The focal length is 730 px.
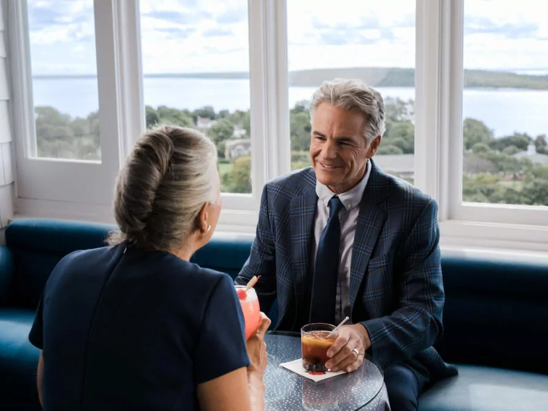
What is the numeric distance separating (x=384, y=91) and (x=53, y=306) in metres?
2.03

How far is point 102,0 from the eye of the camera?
3.50 metres

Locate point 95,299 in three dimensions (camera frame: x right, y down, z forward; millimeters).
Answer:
(-307, 163, 1257)

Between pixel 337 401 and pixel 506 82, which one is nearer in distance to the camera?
pixel 337 401

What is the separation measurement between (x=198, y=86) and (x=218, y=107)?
0.45 feet

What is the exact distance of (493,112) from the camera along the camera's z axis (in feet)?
9.38

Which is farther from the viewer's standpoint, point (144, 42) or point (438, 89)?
point (144, 42)

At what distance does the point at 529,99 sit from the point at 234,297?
6.29 ft

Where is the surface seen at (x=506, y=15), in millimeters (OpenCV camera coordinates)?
(887, -722, 2783)

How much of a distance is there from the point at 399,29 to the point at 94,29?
5.09 ft

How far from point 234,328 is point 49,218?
2.65 m

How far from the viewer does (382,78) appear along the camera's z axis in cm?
303

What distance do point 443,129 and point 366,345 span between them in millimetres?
1216

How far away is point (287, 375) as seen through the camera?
1.77 meters

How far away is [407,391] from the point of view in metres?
2.09

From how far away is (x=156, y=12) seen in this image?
3.48 metres

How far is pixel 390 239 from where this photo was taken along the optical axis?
2.13 m

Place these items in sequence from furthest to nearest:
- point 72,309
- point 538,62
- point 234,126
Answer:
point 234,126 → point 538,62 → point 72,309

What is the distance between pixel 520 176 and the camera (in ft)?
9.34

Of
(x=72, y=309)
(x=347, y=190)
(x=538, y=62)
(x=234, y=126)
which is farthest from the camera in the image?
(x=234, y=126)

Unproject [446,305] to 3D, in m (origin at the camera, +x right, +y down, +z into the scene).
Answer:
(0.62, 0.36, 2.61)

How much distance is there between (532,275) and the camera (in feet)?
8.07

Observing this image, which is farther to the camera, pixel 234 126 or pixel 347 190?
pixel 234 126
